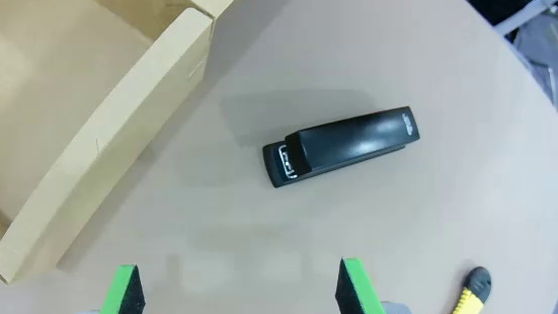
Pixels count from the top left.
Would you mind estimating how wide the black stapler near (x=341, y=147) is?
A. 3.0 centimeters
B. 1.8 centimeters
A.
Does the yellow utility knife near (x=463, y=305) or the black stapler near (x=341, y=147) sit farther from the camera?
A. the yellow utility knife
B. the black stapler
A.
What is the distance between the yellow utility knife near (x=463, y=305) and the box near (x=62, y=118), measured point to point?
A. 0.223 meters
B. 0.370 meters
B.
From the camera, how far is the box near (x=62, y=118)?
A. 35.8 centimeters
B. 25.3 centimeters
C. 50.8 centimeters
B.
